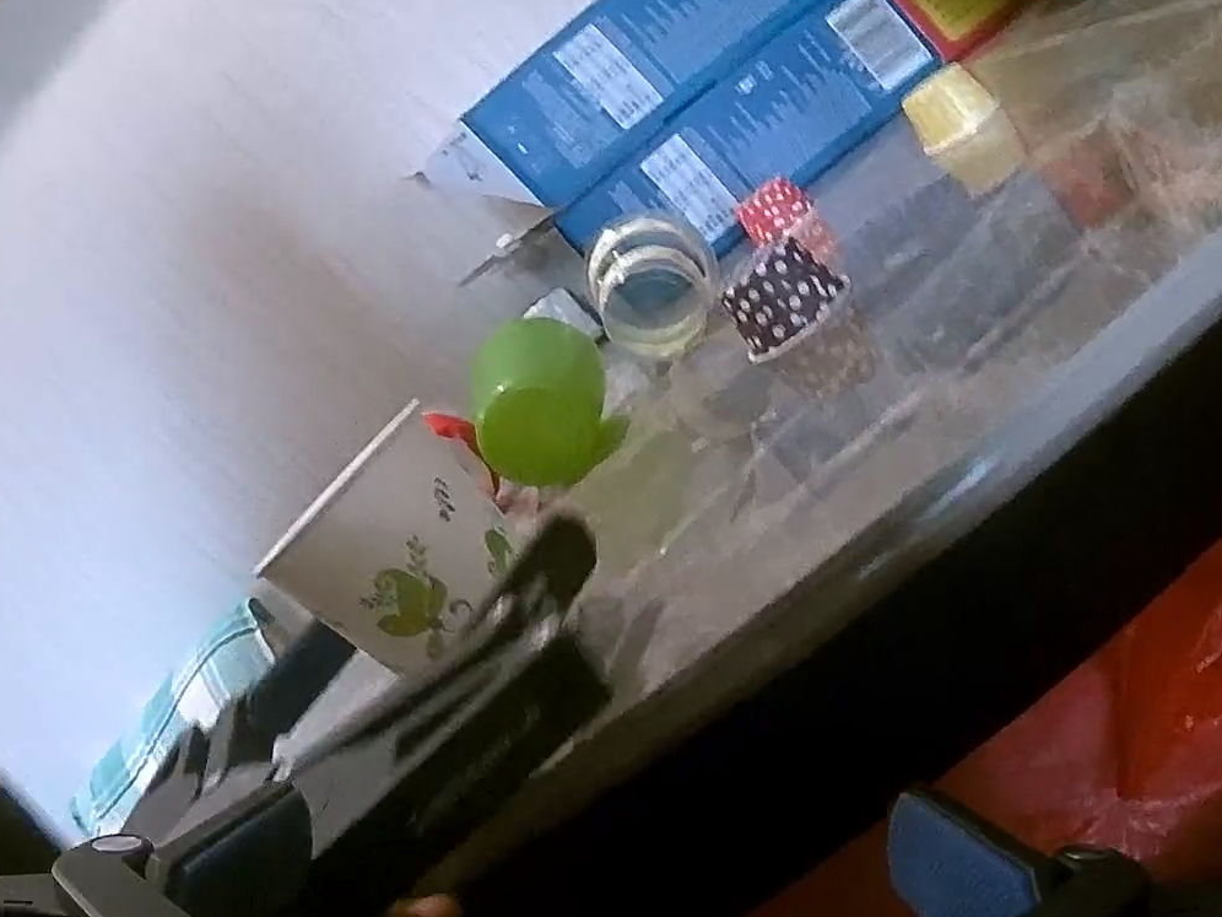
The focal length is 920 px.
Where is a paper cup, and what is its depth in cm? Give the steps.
Pixel: (399, 562)
Opposite edges: (332, 628), (484, 467)
Size in pixels = √((484 − 332)² + (628 − 467)²) = 221 px
Actual size ≈ 6.1 cm
Depth = focal length × actual size ÷ size in pixels = 920 × 6.1 ÷ 221 = 25.4 cm
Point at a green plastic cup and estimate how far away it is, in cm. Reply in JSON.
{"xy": [540, 403], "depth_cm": 39.7}
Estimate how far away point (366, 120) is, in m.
0.80
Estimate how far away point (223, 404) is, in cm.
91.3
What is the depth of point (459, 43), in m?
0.77
